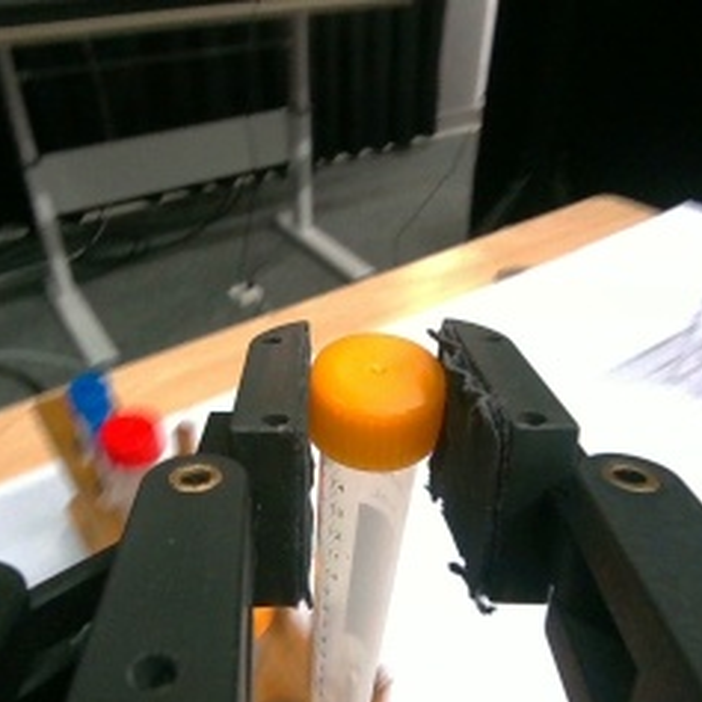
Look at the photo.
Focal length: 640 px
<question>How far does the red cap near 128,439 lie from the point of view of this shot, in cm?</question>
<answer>about 21.4cm</answer>
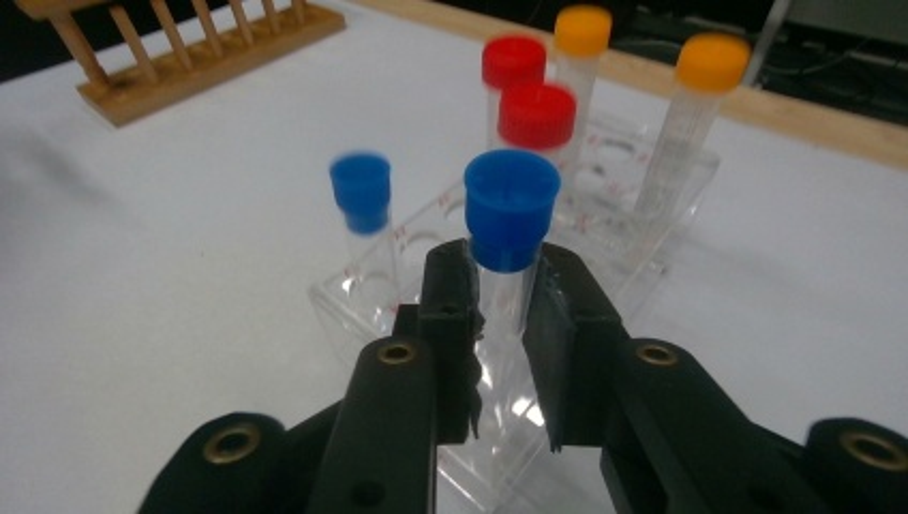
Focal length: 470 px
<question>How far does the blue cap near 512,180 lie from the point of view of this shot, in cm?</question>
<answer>about 6.9cm</answer>
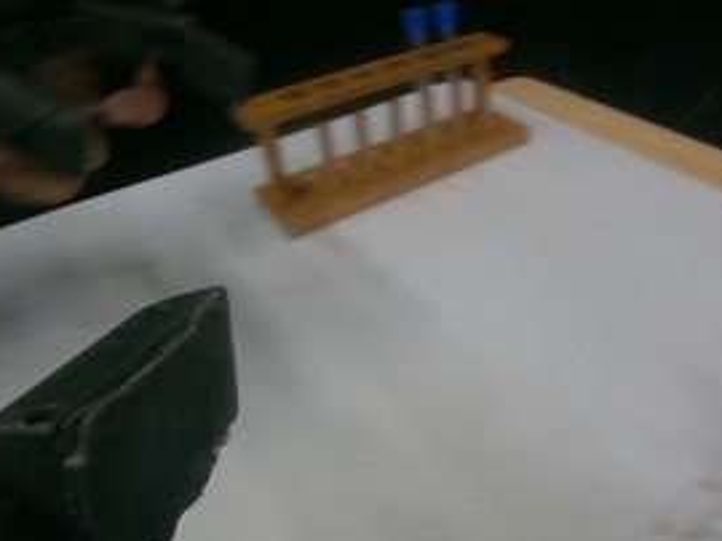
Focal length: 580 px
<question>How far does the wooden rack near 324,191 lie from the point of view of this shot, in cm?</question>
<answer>about 45.7cm</answer>
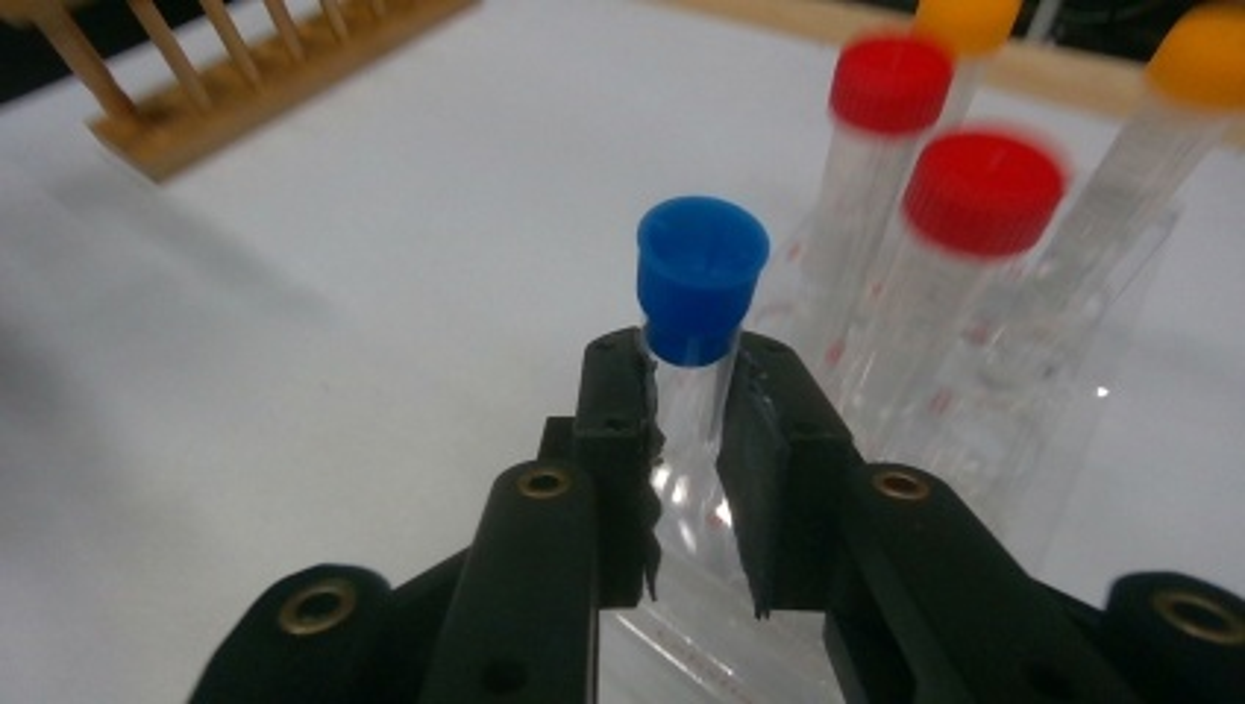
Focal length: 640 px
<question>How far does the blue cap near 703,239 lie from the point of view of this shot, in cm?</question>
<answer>about 6.6cm</answer>
